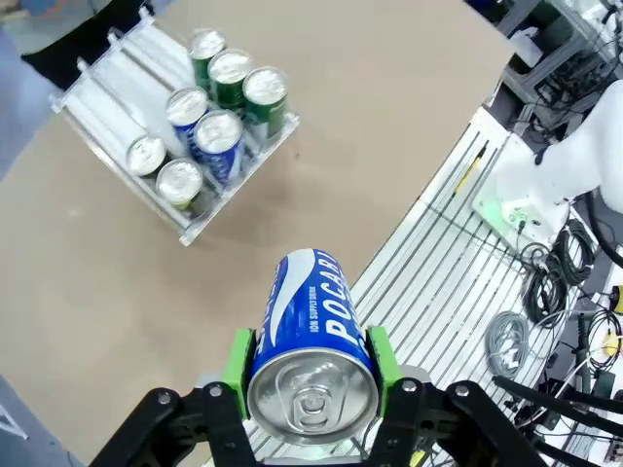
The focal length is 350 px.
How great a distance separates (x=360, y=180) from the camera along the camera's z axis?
53.7 cm

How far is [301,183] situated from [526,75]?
159.5cm

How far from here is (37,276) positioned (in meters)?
0.44

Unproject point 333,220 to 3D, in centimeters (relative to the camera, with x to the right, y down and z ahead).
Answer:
(3.0, -2.3, 52.2)

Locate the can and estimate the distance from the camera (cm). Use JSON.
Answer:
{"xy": [310, 321], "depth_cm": 13.0}

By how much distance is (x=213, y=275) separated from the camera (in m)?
0.49

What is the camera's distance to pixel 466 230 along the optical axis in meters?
0.70

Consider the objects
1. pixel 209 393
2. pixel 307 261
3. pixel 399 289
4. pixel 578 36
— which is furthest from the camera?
pixel 578 36

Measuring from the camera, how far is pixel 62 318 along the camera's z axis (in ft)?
1.45

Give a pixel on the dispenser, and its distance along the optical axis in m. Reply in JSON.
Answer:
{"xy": [112, 93], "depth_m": 0.494}

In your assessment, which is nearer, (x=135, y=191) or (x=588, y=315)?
(x=135, y=191)

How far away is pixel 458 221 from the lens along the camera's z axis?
27.50 inches

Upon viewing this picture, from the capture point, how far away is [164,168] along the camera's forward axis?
1.214 feet

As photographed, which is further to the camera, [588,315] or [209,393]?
[588,315]

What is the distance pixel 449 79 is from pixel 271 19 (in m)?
0.35

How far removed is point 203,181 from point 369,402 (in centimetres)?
34.1

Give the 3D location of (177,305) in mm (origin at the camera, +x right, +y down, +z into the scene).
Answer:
(-195, 101, 473)

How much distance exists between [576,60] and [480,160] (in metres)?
1.63

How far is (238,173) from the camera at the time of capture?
0.47 meters
